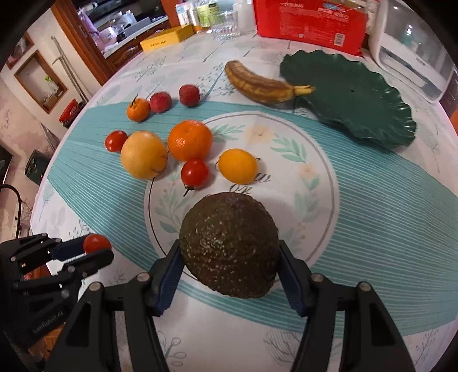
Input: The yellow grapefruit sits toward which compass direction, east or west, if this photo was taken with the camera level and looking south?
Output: East.
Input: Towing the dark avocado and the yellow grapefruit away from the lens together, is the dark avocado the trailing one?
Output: Yes.
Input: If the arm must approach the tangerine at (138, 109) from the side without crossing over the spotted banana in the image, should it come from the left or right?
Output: Left.
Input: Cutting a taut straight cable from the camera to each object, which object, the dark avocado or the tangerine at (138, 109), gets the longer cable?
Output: The tangerine.
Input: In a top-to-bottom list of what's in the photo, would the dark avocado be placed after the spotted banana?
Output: Yes.
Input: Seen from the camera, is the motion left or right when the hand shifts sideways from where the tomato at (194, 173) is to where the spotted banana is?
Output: Right.
